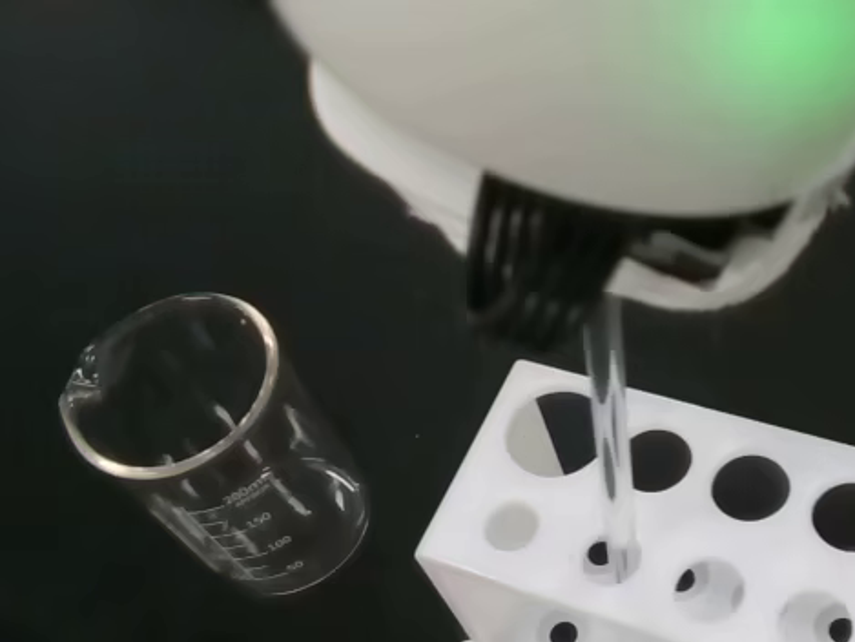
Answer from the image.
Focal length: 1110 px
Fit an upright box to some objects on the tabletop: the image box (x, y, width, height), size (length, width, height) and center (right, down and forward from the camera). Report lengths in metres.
clear glass beaker: [58, 294, 310, 301]; [0.071, 0.067, 0.099]; [-0.066, 0.049, 0.403] m

